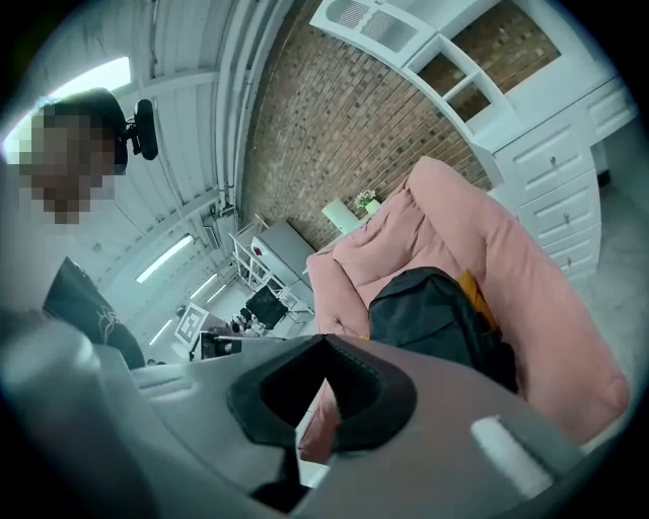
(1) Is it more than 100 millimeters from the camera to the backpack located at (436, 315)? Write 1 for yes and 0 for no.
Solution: 1
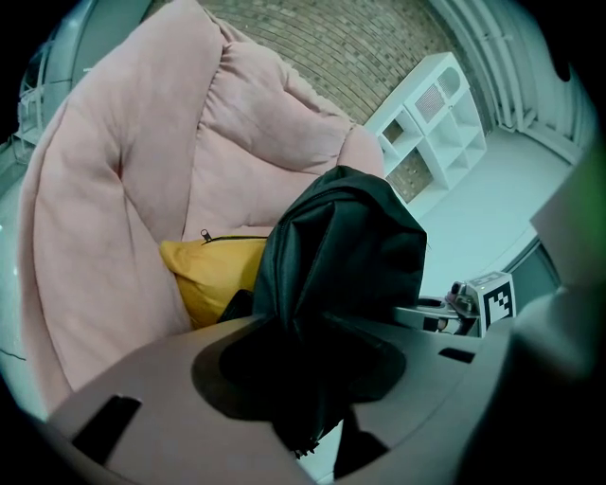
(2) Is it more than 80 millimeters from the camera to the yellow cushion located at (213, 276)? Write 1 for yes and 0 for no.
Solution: 1
